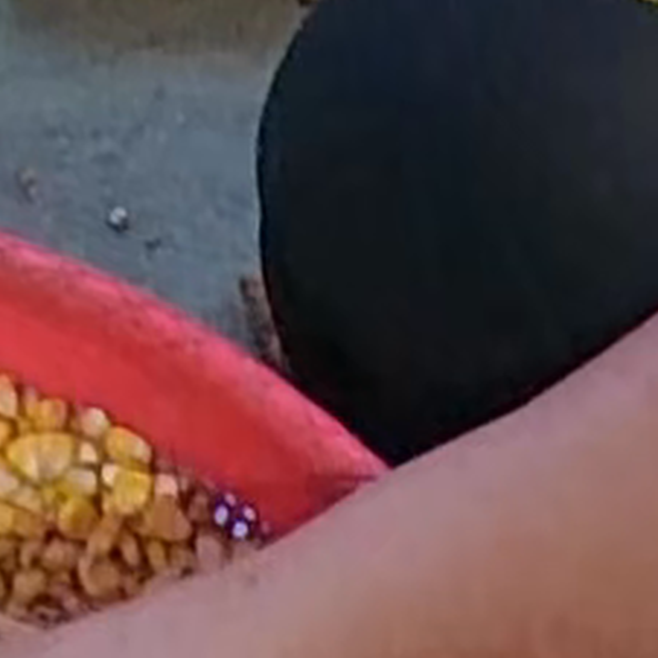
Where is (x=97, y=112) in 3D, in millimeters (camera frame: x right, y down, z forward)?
(-124, -117, 895)

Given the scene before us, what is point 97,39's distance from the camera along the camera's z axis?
912 mm

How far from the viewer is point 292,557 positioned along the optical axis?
0.293m

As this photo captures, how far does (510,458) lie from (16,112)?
65.2cm

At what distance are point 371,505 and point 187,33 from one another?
0.642m

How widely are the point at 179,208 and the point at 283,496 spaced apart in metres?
0.509

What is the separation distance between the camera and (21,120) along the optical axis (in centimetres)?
89.9

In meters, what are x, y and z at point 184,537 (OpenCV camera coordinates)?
(-0.034, 0.049, 0.391)

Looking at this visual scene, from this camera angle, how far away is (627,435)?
29.5 centimetres

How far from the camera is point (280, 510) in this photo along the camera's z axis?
1.245 feet

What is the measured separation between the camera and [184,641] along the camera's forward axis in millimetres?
282

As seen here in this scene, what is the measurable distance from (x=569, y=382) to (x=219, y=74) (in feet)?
1.983

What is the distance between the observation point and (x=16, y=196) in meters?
0.899

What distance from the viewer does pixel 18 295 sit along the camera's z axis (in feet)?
1.225

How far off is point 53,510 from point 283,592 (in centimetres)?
12.3

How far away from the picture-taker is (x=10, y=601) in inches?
15.44

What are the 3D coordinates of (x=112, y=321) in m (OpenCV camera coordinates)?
(-0.048, -0.002, 0.367)
